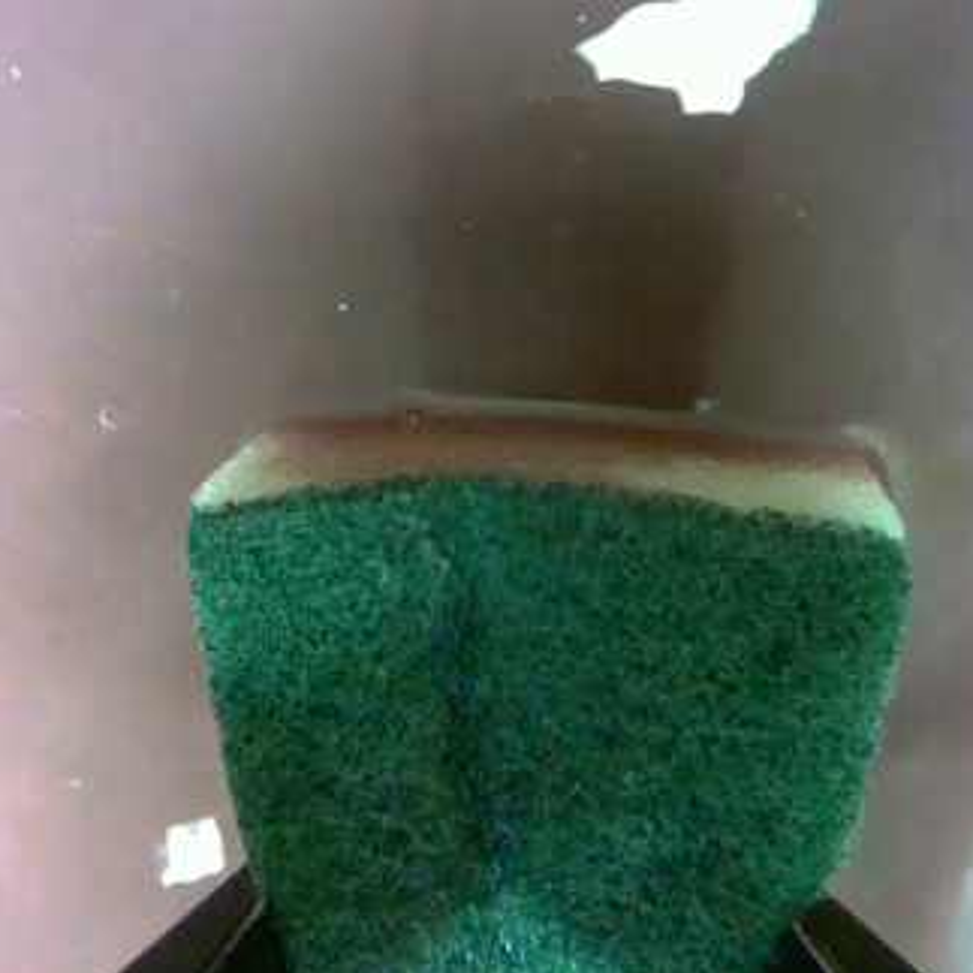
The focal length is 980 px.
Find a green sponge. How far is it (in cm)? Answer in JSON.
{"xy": [549, 673], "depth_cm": 7.3}
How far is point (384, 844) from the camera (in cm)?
7.8
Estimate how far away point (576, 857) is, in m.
0.077
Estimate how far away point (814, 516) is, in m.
0.068
